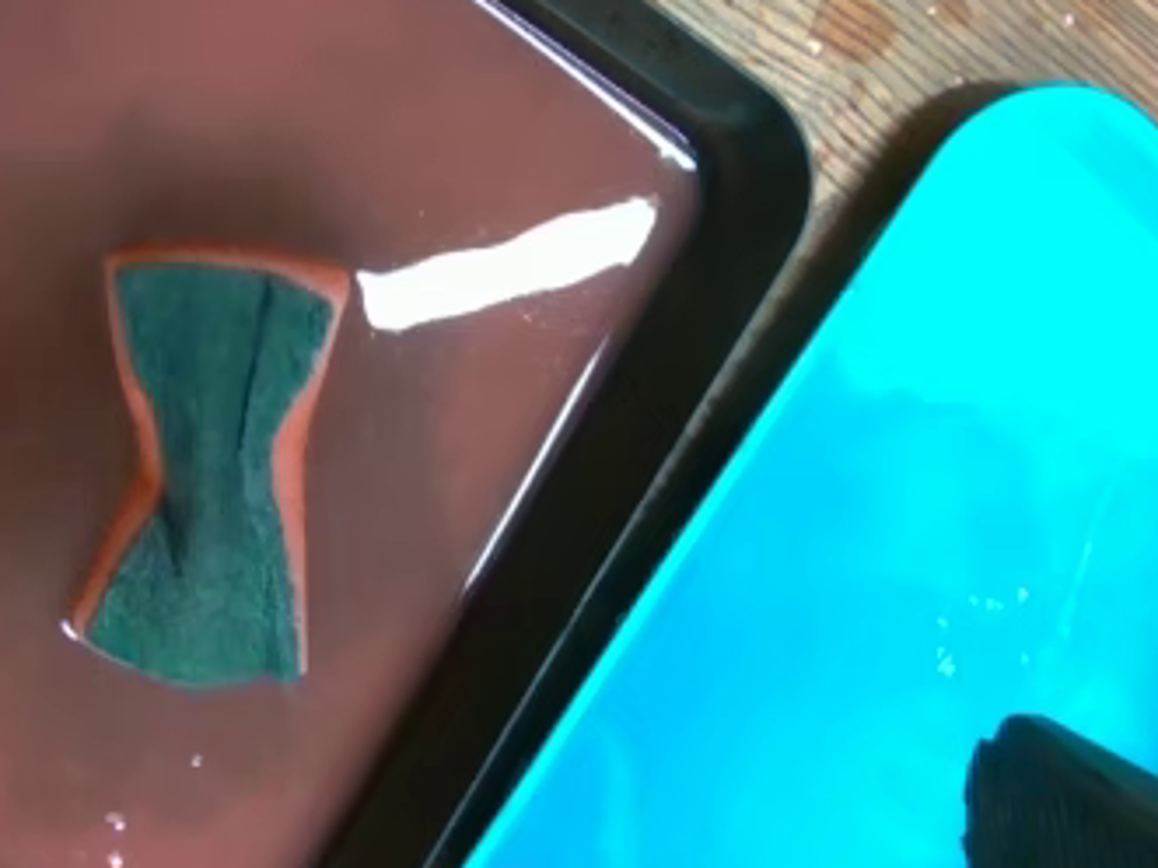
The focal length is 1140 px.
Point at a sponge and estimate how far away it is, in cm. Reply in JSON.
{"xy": [222, 313], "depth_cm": 23.4}
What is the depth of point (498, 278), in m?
0.277
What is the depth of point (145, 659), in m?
0.244
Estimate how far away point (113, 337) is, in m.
0.257
